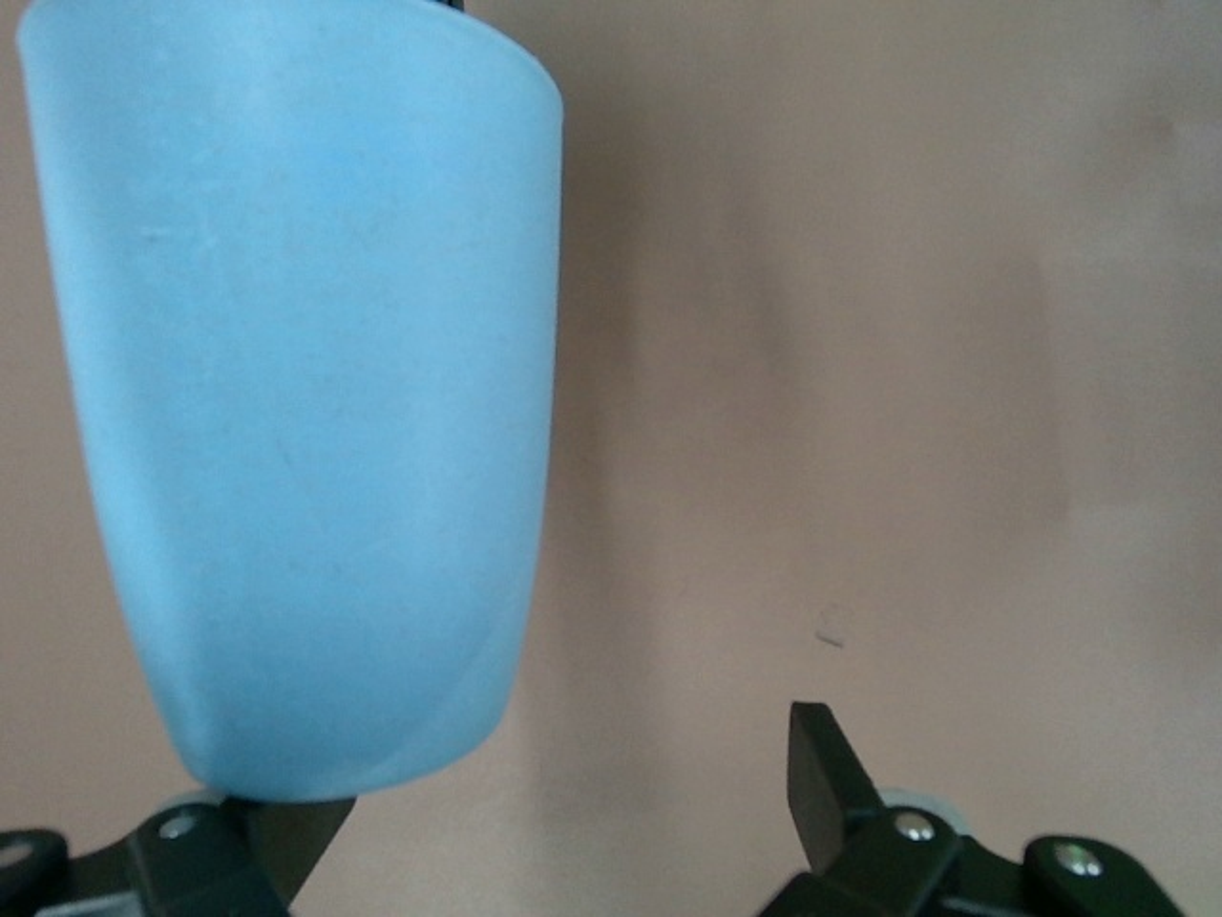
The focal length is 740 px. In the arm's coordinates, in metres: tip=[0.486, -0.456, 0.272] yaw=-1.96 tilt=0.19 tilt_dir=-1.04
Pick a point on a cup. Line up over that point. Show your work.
Cup: at (302, 191)
Where the gripper would land: (547, 602)
Offset right in the image ≈ -0.037 m
Offset up in the image ≈ 0.093 m
Image right, in the arm's axes = (cos(yaw), sin(yaw)) = (cos(-1.96), sin(-1.96)) = (-0.379, -0.925)
Image up, in the arm's axes = (-sin(yaw), cos(yaw)) = (0.925, -0.379)
Move = offset right × image right + offset up × image up = -0.037 × (-0.379, -0.925) + 0.093 × (0.925, -0.379) = (0.100, -0.001) m
Target = tip + move = (0.486, -0.456) + (0.100, -0.001) = (0.586, -0.457) m
Distance to move = √(0.100² + (-0.001)²) = 0.100 m
Lined up before moving (within 0.02 m)? 0.100 ≥ 0.02, so no
